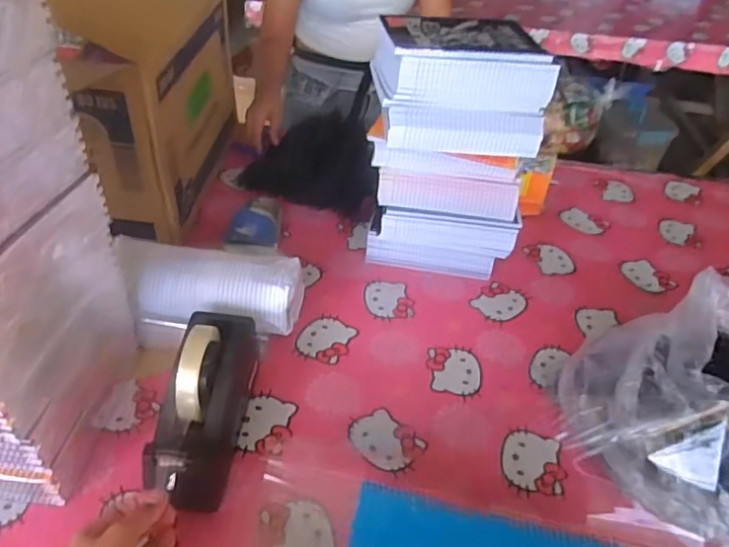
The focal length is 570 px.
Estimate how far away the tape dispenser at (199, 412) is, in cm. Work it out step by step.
Edges: (226, 314), (176, 509)
Real size: about 22.0 cm
Apparent size = sqrt((226 - 176)^2 + (509 - 314)^2) = 201 px
Distance from the camera = focal length * real size / apparent size = 570 * 22.0 / 201 = 62.4 cm
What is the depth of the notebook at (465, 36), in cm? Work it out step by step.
Edges: (381, 35), (538, 43)
Real size: about 21.0 cm
Apparent size = sqrt((538 - 381)^2 + (43 - 35)^2) = 157 px
Distance from the camera = focal length * real size / apparent size = 570 * 21.0 / 157 = 76.2 cm
